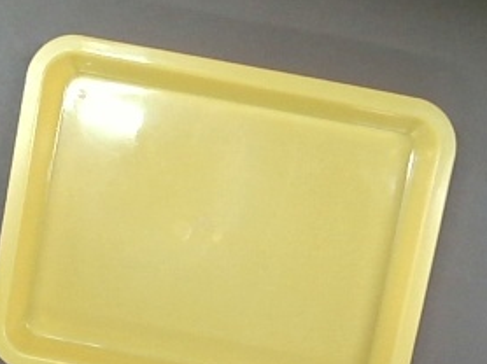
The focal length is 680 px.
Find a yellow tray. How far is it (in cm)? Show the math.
Position in the image: (221, 224)
Opposite edges: (8, 195), (428, 273)
Span in the image = √((428 − 8)² + (273 − 195)²) = 427 px
Real span ≈ 33.7 cm
Distance from the camera = focal length × real span / span in the image = 680 × 33.7 / 427 = 53.7 cm
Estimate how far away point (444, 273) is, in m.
0.552
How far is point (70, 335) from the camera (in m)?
0.562
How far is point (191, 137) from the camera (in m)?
0.547
